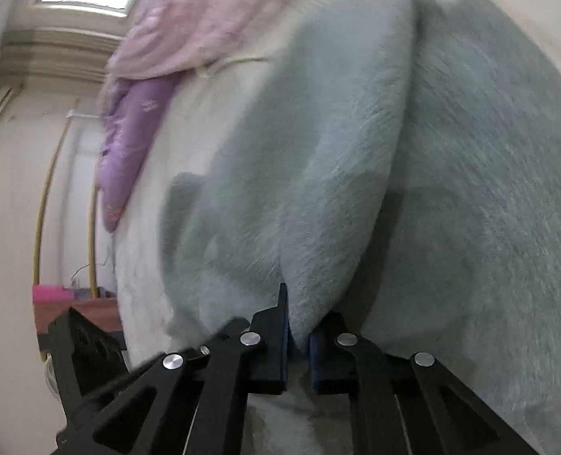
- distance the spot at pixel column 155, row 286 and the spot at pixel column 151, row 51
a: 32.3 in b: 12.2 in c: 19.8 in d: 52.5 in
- c
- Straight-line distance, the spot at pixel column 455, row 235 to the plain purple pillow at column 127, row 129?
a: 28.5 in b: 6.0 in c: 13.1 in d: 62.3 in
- a
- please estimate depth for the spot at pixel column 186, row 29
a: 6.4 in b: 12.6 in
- b
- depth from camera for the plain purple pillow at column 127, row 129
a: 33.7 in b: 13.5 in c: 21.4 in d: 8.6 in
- c
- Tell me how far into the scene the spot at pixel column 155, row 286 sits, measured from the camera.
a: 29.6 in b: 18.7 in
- b
